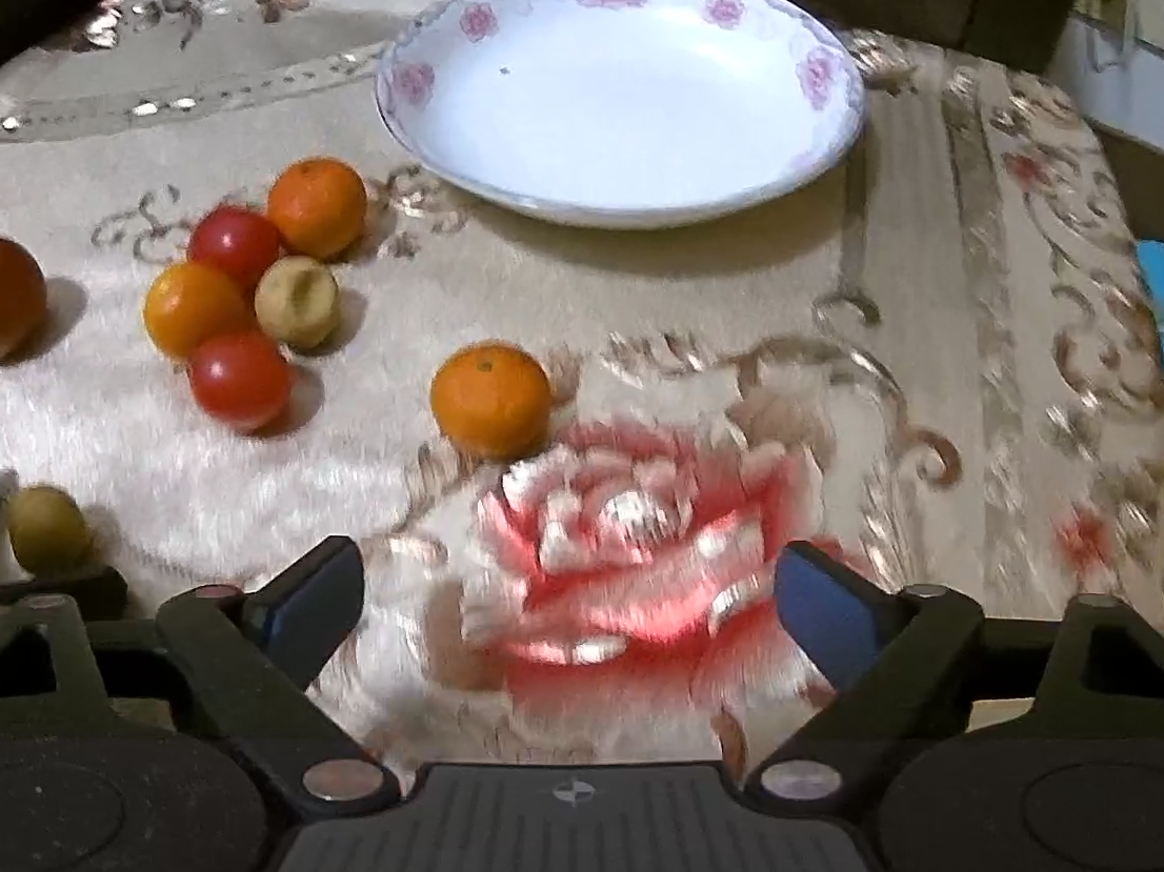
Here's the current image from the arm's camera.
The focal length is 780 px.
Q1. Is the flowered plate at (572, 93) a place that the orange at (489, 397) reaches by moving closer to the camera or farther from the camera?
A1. farther

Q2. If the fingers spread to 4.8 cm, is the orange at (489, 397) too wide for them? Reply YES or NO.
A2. NO

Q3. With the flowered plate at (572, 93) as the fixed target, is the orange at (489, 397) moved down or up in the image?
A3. up

